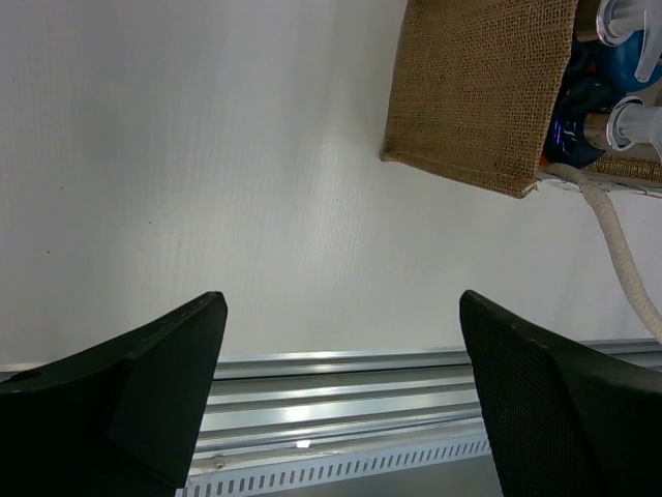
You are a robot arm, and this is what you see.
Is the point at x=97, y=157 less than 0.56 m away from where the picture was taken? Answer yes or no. yes
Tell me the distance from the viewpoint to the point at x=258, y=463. 0.406 m
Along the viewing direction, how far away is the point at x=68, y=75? 0.252 m
